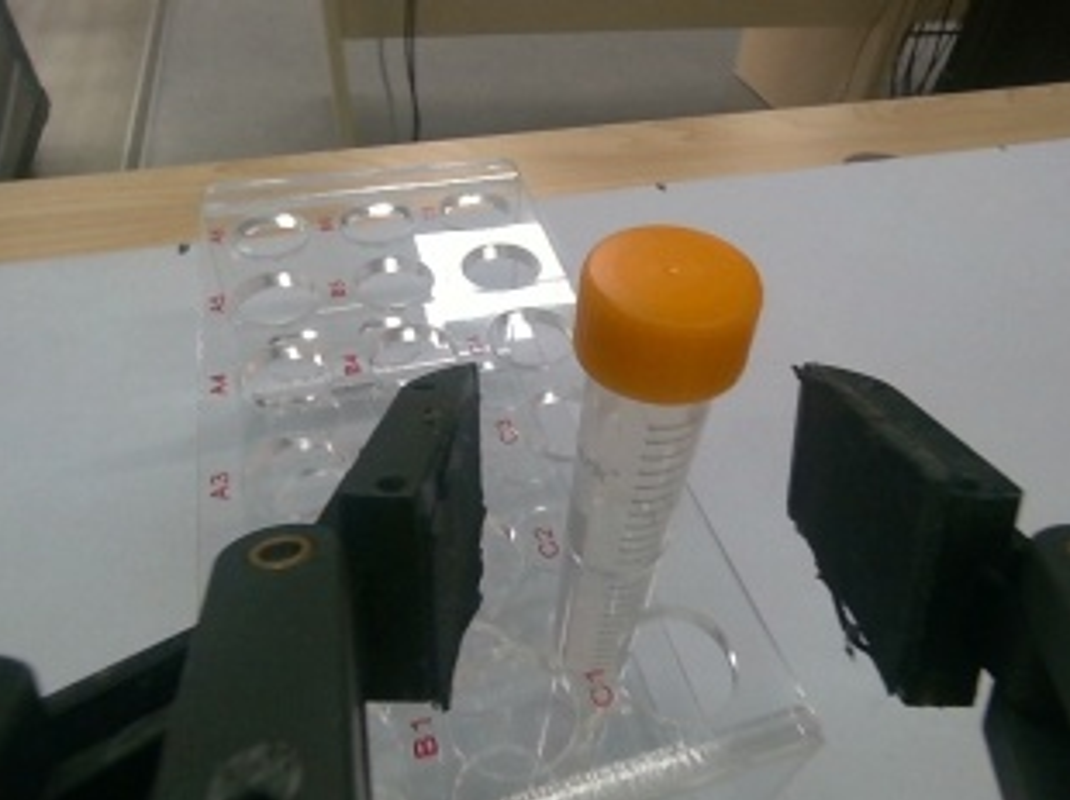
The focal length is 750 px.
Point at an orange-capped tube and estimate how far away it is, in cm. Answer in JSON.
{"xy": [667, 284], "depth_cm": 8.3}
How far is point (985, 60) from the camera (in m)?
1.28
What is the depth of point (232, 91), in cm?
192.7
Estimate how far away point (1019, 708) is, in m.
0.07
